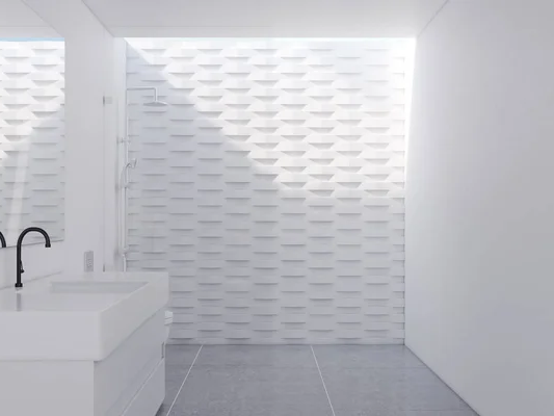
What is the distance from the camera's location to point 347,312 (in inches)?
246

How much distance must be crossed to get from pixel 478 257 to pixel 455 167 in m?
0.77

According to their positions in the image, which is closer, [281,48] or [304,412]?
[304,412]

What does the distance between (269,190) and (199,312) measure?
4.42 feet

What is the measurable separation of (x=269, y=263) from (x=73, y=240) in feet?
7.06

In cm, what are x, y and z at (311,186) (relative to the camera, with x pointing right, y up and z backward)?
(33, 20, -626)

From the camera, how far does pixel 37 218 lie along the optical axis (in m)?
3.84

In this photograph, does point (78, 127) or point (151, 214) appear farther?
point (151, 214)

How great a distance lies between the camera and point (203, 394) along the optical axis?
15.2 feet

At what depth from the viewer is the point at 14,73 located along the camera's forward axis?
11.5ft

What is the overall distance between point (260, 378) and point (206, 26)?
2969 mm

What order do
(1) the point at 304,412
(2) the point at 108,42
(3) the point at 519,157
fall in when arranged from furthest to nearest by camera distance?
(2) the point at 108,42 > (1) the point at 304,412 > (3) the point at 519,157

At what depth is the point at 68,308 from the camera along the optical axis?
2909 millimetres

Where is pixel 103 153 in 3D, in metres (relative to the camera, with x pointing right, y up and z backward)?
(-1.44, 0.45, -5.40)

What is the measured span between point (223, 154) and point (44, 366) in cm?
385

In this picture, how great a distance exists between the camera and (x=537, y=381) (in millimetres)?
3284

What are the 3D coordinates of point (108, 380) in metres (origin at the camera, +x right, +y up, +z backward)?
(-0.73, -0.75, -2.83)

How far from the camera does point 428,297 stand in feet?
17.7

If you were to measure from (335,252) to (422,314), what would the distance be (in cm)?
106

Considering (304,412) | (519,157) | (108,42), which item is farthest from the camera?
(108,42)

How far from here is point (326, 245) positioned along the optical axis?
20.5 ft

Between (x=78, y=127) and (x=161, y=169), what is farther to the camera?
(x=161, y=169)

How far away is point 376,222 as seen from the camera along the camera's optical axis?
20.5ft
